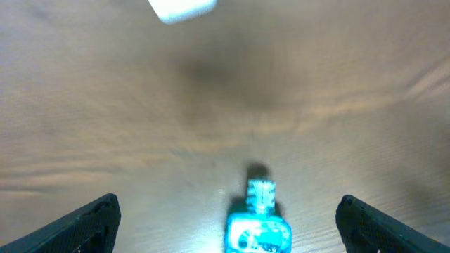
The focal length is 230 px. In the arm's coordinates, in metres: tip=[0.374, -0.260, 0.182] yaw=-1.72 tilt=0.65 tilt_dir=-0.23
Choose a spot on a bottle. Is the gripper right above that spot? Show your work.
Bottle: at (258, 232)
Where the gripper would land: (216, 183)
Gap right in the image: about 0.045 m
Gap up in the image: about -0.050 m
Image right, in the arm's axes = (cos(yaw), sin(yaw)) = (cos(-1.72), sin(-1.72)) = (-0.149, -0.989)
Image up, in the arm's axes = (-sin(yaw), cos(yaw)) = (0.989, -0.149)
Move = gap right * image right + gap up * image up = 0.045 * (-0.149, -0.989) + (-0.050) * (0.989, -0.149) = (-0.056, -0.037) m
Target = tip + move = (0.374, -0.260) + (-0.056, -0.037) = (0.318, -0.297) m
Length of the move = sqrt((-0.056)^2 + (-0.037)^2) = 0.067 m
Lined up (within 0.02 m)? 0.067 >= 0.02, so no
